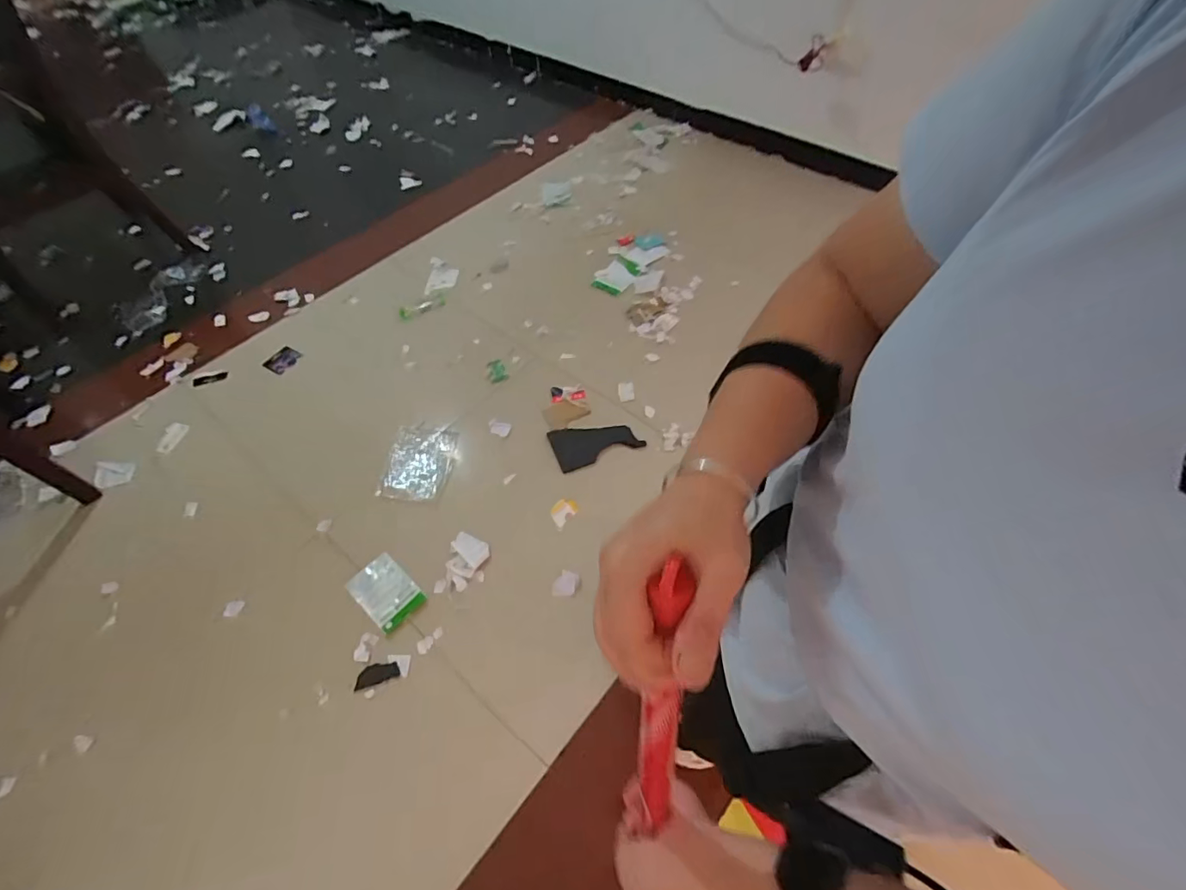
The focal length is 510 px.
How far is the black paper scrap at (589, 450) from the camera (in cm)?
140.0
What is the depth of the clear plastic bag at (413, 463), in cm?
136.9
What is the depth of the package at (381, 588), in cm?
117.5
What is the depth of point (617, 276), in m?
1.716
